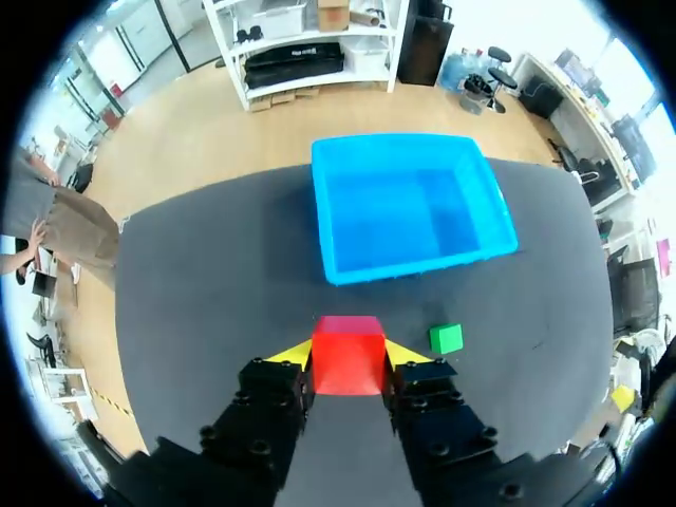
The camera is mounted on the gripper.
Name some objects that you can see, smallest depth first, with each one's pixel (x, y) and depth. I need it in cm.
1. green cube: [447, 338]; 22.4 cm
2. blue plastic bin: [389, 205]; 29.0 cm
3. trash can: [476, 94]; 115.4 cm
4. white shelf: [344, 76]; 120.2 cm

